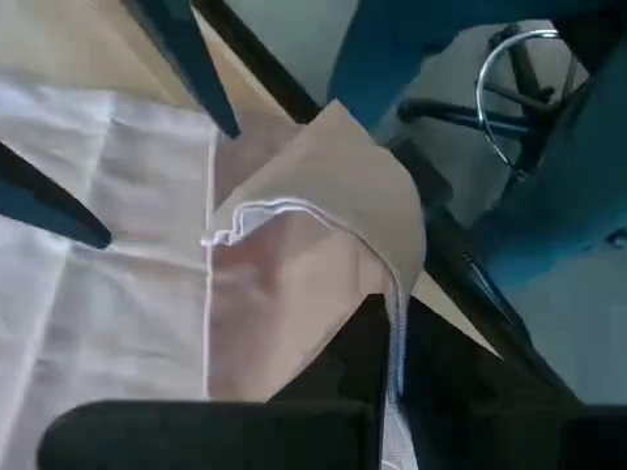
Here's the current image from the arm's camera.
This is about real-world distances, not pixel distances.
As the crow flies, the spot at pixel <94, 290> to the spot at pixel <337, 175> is 19.2 cm.
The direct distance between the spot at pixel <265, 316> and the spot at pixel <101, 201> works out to 12.2 cm.
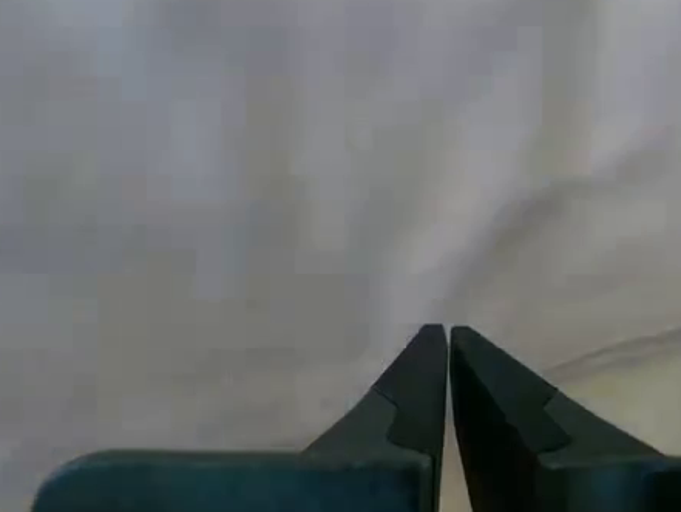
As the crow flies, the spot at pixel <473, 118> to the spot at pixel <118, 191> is 8.7 cm.
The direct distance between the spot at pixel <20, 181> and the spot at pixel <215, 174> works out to 3.6 cm.
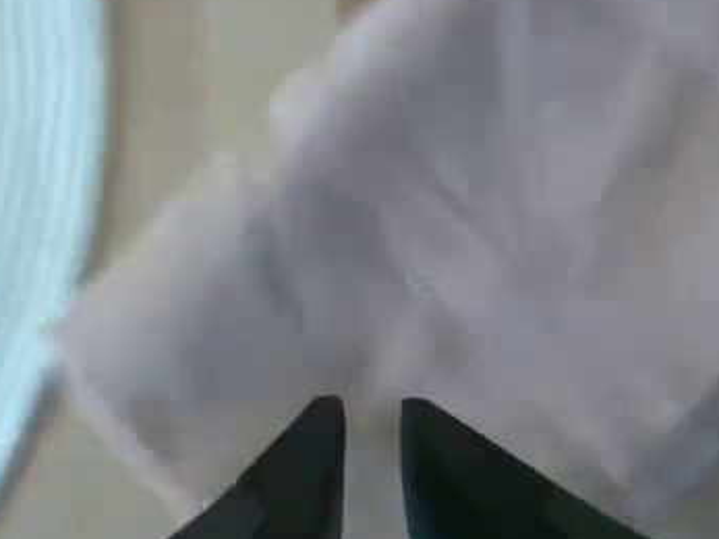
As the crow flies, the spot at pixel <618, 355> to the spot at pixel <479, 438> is 6.1 cm.
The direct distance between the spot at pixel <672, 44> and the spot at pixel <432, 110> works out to 5.1 cm.
